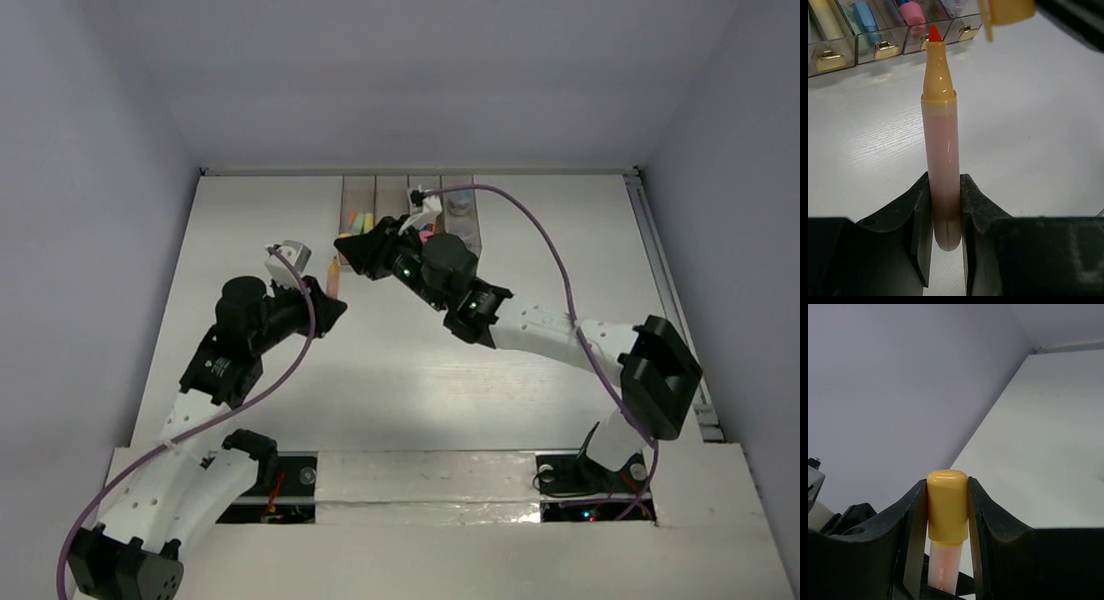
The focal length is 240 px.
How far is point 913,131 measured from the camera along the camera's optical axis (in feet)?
1.208

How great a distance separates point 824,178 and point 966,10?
37.2 centimetres

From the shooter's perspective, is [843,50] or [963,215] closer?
[963,215]

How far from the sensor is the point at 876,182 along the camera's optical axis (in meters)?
0.325

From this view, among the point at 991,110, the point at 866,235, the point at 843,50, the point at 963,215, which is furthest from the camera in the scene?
the point at 991,110

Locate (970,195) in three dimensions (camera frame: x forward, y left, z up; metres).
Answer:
(0.103, -0.006, -0.020)

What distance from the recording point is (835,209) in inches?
11.69

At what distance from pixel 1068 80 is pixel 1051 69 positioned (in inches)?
1.98

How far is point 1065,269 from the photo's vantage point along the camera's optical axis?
29 mm

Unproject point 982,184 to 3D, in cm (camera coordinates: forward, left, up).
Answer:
(38.5, -4.3, -5.9)

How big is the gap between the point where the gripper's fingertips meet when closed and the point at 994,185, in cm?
25.6

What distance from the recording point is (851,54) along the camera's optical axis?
334mm

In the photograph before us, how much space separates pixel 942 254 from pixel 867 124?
0.209 m

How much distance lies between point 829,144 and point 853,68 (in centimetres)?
12.6

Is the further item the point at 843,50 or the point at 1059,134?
the point at 1059,134

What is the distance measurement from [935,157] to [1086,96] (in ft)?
1.855

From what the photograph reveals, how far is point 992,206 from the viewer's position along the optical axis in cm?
8.9

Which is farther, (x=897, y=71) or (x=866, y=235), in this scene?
(x=897, y=71)

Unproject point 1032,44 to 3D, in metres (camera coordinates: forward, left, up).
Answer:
(0.542, -0.173, 0.234)

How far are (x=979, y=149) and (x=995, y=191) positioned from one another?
7.5 centimetres

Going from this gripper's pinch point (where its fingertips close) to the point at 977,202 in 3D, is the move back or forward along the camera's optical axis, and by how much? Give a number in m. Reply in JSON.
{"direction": "back", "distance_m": 0.055}

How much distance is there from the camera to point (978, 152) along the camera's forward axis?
0.400 metres

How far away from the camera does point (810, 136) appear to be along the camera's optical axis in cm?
31.2

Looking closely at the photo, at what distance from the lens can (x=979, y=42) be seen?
480mm

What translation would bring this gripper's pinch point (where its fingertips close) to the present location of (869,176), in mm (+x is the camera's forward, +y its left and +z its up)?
(175, 112, -20)

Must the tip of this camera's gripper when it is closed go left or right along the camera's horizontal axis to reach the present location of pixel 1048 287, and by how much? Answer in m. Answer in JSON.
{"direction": "right", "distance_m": 0.016}

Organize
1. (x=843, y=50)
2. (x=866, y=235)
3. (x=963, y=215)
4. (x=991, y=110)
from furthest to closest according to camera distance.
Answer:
(x=991, y=110) > (x=843, y=50) > (x=963, y=215) > (x=866, y=235)
